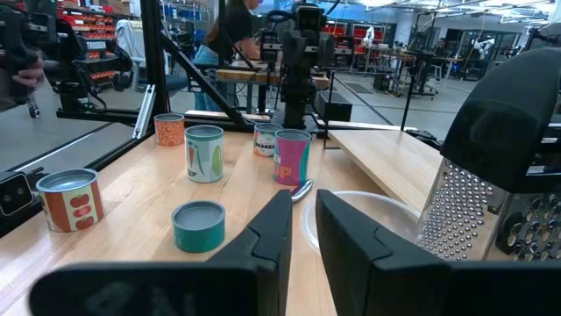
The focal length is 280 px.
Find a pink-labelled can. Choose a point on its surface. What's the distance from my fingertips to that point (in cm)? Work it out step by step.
Where the fingertips would meet: pixel (306, 205), depth ≈ 10.9 cm
Pink-labelled can: pixel (291, 156), depth ≈ 48.1 cm
Forward = object depth − fingertip depth = 48.1 − 10.9 = 37.2 cm
Right of the fingertips ≈ 1.0 cm
Down from the fingertips ≈ -2.0 cm
Total distance = √(forward² + right² + down²) = √(37.2² + 1.0² + (-2.0)²) = 37.3 cm
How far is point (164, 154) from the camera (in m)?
0.597
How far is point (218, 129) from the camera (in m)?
0.509
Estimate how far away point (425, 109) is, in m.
3.412
